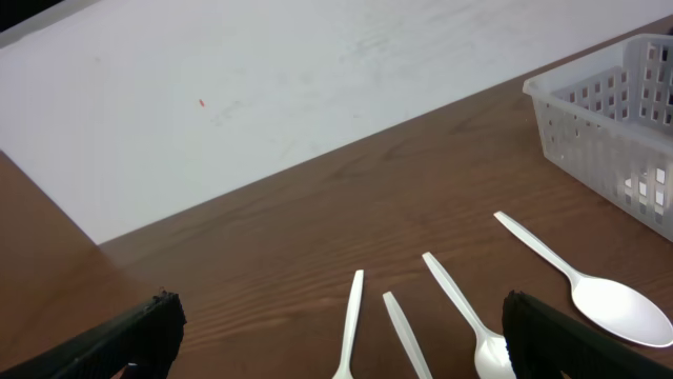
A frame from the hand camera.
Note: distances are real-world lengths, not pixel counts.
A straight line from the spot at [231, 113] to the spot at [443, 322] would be 46 centimeters long.
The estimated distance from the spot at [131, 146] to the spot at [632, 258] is 67 centimeters.
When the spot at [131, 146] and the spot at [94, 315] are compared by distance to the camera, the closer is the spot at [94, 315].
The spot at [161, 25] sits 49 centimeters from the camera.
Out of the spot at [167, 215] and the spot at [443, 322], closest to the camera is the spot at [443, 322].
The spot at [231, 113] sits 56 centimeters from the camera.
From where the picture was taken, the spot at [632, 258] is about 25 centimeters away.
